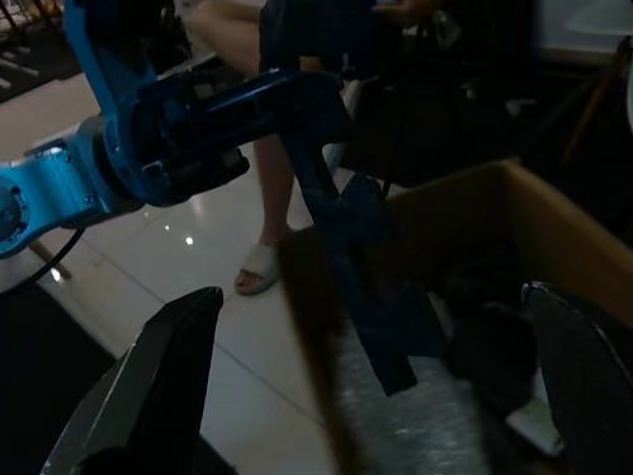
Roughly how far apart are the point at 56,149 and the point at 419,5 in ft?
3.701

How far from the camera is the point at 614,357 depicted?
78 mm

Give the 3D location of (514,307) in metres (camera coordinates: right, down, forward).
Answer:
(0.239, 0.085, 0.618)

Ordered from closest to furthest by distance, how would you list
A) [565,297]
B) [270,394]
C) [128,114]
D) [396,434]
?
[565,297], [128,114], [396,434], [270,394]

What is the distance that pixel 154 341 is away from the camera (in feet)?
0.286

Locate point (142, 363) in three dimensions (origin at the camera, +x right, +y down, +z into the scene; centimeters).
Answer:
(-2.7, 2.0, 8.2)

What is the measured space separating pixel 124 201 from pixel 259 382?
856mm

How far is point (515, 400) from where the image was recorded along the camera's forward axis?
1.735ft

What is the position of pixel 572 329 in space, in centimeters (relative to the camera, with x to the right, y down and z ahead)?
(4.5, 1.6, 9.0)

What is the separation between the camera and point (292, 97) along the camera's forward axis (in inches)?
9.05

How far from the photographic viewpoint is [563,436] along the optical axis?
94 millimetres

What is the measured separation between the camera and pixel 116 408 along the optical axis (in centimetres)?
7.3

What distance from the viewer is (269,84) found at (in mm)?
225

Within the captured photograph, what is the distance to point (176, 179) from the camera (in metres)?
0.239

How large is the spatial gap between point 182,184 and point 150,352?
168 mm

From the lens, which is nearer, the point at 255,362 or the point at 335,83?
the point at 335,83

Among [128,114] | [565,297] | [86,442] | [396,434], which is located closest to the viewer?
[86,442]

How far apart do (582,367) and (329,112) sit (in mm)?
179

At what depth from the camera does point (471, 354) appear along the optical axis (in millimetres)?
578

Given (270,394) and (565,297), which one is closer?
(565,297)

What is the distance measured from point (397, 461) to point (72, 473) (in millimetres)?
421

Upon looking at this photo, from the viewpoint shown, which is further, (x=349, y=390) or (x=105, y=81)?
(x=349, y=390)
